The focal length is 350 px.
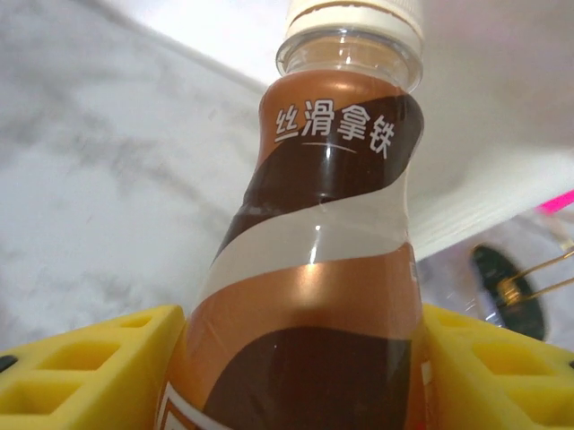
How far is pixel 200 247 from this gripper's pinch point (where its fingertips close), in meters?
0.252

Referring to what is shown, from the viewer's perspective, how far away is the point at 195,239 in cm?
33.5

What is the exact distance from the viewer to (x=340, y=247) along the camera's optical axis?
0.071 metres

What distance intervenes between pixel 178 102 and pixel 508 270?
0.523 meters

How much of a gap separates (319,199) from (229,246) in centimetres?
2.2

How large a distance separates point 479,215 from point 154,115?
0.339m

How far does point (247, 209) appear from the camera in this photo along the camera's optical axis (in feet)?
0.268

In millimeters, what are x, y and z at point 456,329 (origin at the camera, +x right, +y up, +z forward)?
(38, -26, 78)

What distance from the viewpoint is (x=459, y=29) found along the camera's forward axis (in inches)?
6.96

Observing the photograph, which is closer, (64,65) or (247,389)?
(247,389)

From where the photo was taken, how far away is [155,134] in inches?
14.88

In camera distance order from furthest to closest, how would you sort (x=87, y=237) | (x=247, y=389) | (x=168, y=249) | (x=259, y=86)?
(x=259, y=86) > (x=168, y=249) > (x=87, y=237) > (x=247, y=389)

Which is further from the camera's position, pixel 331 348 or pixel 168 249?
pixel 168 249

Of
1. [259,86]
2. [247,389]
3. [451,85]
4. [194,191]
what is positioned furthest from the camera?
[259,86]

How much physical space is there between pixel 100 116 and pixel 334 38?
34.3 cm

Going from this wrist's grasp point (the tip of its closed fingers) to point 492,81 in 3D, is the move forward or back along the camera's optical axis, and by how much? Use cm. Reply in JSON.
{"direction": "forward", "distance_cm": 9.0}

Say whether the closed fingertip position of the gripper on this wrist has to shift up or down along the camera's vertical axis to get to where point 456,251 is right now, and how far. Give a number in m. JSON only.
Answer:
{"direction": "down", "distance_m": 0.027}

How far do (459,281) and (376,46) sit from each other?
481 mm

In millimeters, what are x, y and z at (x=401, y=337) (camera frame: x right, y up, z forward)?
(22, -24, 67)

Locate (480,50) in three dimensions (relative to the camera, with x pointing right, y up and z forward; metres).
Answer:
(0.100, 0.083, 0.178)

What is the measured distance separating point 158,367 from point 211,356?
0.102ft

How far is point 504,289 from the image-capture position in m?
0.494

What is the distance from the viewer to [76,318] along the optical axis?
0.257 m

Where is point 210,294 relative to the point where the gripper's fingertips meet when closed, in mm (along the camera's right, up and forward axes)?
(-17, 13, -22)

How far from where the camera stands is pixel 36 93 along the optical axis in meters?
0.336

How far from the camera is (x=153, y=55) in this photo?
44.0cm

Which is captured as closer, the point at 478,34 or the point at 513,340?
the point at 513,340
